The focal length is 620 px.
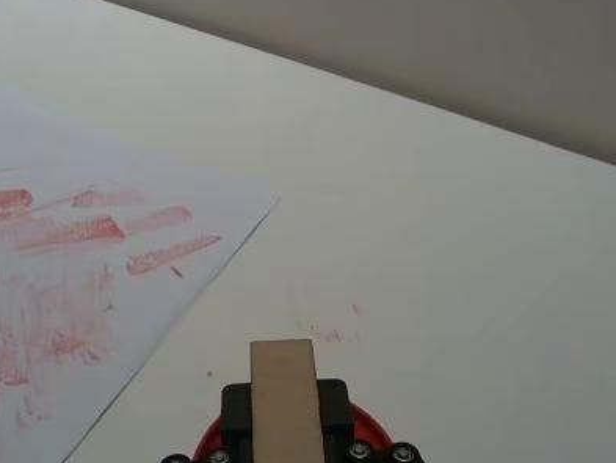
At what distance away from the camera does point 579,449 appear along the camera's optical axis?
0.212 meters

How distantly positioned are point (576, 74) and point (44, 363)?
29.9 cm

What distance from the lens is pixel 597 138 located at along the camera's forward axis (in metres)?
0.351

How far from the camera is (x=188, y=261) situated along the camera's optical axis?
0.255 meters

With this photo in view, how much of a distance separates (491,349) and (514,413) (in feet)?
0.090

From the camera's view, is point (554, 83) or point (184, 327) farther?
point (554, 83)

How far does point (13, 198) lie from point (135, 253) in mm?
68

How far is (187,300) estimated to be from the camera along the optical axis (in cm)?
24.0

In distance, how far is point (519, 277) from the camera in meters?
0.268

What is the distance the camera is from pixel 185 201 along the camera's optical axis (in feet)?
0.924

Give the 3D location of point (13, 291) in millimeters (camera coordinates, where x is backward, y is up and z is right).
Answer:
(-233, -23, -115)

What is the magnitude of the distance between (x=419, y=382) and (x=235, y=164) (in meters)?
0.141

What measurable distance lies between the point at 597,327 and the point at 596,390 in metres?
0.031

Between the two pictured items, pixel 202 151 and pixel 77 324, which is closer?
pixel 77 324

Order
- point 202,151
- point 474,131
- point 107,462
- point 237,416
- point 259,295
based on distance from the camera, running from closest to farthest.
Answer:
point 237,416, point 107,462, point 259,295, point 202,151, point 474,131

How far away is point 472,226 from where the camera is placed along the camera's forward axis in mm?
288

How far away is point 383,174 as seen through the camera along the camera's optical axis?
1.015 feet

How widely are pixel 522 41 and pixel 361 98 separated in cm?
9.2

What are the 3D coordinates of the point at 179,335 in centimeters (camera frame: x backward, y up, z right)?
(-22.8, -3.9, -4.8)

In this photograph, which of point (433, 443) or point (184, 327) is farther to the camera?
point (184, 327)

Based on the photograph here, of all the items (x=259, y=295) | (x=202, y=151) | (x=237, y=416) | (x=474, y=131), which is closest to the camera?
(x=237, y=416)

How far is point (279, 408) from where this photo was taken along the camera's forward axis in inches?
5.89

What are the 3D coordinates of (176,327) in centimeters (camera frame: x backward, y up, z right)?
(-23.0, -3.6, -5.0)
